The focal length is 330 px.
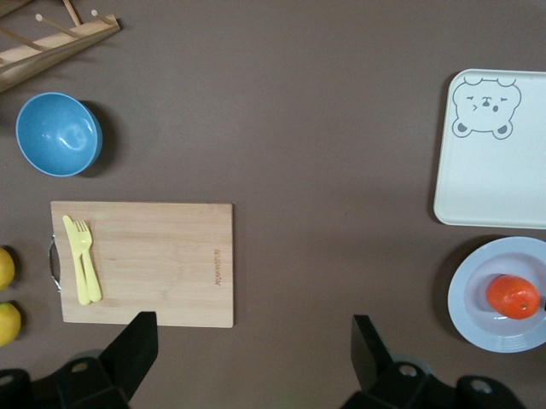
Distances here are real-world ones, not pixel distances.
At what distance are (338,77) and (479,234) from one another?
1.261ft

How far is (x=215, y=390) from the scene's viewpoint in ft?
2.185

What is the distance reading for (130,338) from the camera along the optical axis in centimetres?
12.6

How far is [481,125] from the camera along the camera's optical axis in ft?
1.859

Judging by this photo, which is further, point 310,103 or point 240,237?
point 240,237

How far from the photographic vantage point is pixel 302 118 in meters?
0.574

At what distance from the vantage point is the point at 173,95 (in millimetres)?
572

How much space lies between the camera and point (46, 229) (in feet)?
2.023

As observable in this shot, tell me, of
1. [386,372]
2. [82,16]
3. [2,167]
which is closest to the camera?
[386,372]

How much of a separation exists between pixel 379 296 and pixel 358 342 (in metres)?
0.528

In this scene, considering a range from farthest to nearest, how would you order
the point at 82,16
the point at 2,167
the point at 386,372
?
1. the point at 2,167
2. the point at 82,16
3. the point at 386,372

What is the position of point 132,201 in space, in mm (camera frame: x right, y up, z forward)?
(-259, 12, 598)

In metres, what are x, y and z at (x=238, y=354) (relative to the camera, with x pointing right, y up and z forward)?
(-0.074, -0.290, 0.651)

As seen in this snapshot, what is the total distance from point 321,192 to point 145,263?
34.9 centimetres

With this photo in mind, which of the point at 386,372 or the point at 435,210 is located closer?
the point at 386,372

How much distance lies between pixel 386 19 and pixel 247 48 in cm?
23.6

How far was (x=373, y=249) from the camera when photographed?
0.611 metres

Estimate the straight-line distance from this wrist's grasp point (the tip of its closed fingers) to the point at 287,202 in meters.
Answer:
0.442

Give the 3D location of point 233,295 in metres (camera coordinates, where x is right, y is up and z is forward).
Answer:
(-0.080, -0.165, 0.625)

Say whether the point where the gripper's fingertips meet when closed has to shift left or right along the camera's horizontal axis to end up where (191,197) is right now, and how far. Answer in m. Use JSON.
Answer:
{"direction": "left", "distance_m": 0.142}

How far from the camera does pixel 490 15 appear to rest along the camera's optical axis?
0.540m

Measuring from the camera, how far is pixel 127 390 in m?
0.123

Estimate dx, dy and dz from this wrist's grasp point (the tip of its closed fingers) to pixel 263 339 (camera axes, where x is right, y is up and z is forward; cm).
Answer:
(-1.4, -19.5, 48.0)

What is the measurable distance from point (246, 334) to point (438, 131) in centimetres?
51.6

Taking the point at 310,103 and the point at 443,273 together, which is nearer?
the point at 310,103

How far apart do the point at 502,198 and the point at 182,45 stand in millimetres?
621

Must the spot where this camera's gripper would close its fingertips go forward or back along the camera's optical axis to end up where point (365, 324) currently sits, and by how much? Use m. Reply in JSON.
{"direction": "back", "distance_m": 0.026}
